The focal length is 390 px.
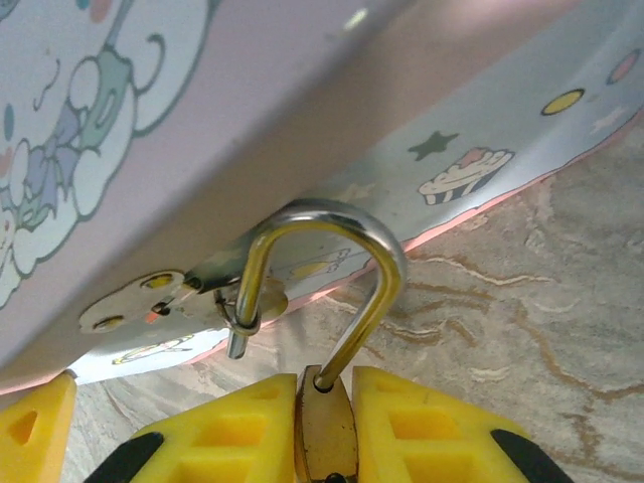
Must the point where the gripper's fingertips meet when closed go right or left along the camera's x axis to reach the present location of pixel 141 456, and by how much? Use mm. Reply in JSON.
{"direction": "left", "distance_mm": 28}

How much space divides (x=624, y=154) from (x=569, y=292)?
0.030 meters

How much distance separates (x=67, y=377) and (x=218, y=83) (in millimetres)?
91

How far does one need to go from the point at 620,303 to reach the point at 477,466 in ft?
0.152

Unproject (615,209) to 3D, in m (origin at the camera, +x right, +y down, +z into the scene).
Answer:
(0.059, -0.007, 0.079)

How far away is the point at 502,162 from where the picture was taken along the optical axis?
0.226 ft

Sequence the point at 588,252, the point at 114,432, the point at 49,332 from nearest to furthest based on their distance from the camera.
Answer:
the point at 49,332, the point at 588,252, the point at 114,432

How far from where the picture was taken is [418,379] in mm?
101

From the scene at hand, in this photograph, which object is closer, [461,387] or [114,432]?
[461,387]

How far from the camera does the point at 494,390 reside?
90mm

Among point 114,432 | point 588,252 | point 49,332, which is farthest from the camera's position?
point 114,432

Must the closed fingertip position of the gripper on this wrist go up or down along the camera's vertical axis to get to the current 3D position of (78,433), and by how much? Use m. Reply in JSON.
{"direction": "down", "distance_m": 0.065}

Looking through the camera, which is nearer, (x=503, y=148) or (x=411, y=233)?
(x=503, y=148)

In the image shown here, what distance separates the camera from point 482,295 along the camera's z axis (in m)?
0.093

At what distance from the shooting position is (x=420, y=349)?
10.1 centimetres

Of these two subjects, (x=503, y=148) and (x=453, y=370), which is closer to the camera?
(x=503, y=148)

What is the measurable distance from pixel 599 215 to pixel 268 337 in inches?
3.88

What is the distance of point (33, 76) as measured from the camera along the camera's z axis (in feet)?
0.223

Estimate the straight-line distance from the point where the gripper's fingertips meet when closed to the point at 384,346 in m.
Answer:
0.022

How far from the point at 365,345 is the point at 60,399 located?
0.076 metres

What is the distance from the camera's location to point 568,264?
8.3cm

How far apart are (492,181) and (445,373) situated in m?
0.049

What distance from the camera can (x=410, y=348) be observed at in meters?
0.102

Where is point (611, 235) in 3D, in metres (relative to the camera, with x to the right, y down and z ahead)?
(0.059, -0.001, 0.079)

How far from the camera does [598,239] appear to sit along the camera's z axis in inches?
3.16

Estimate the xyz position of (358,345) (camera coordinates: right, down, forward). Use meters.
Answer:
(0.007, 0.020, 0.076)

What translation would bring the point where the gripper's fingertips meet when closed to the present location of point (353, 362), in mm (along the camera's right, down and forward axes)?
(8, -1, 18)
